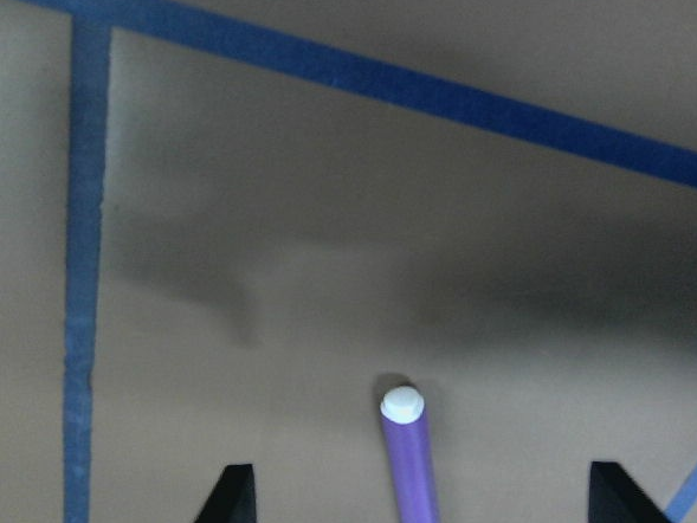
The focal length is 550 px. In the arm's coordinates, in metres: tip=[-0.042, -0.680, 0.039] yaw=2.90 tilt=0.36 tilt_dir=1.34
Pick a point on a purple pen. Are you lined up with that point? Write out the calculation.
Purple pen: at (404, 415)
Spot straight below the gripper: (417, 399)
Error right in the image: about -0.005 m
Error up in the image: about -0.004 m
Image right, in the arm's axes = (cos(yaw), sin(yaw)) = (cos(2.90), sin(2.90)) = (-0.971, 0.239)
Image up, in the arm's axes = (-sin(yaw), cos(yaw)) = (-0.239, -0.971)
Move = error right * image right + error up * image up = -0.005 * (-0.971, 0.239) + (-0.004) * (-0.239, -0.971) = (0.006, 0.003) m
Goal = tip + move = (-0.042, -0.680) + (0.006, 0.003) = (-0.036, -0.677) m
Length of the move = sqrt(0.006^2 + 0.003^2) = 0.007 m
Lined up (within 0.02 m)? 0.007 < 0.02, so yes
